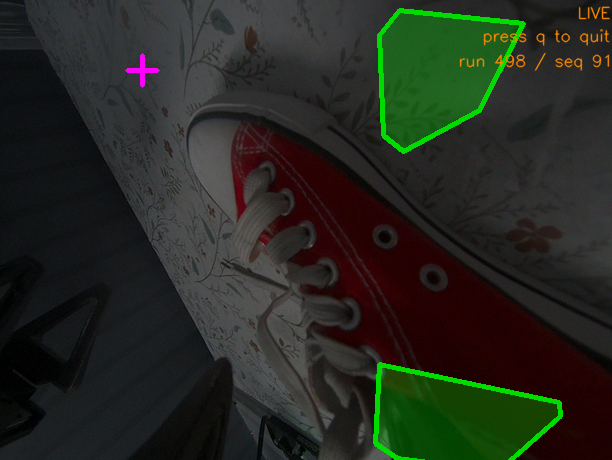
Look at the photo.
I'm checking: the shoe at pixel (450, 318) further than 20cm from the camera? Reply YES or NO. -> NO
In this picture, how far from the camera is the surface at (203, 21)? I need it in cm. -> approx. 16.3cm
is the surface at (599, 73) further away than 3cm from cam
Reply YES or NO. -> YES
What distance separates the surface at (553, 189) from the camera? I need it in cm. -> approx. 8.6cm
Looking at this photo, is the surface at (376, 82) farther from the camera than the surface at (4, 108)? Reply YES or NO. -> NO
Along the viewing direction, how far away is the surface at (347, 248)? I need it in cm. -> approx. 8.9cm
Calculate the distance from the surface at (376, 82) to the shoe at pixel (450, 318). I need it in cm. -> approx. 9.1cm
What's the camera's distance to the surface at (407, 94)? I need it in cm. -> approx. 10.3cm
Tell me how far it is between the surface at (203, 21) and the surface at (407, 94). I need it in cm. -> approx. 14.3cm
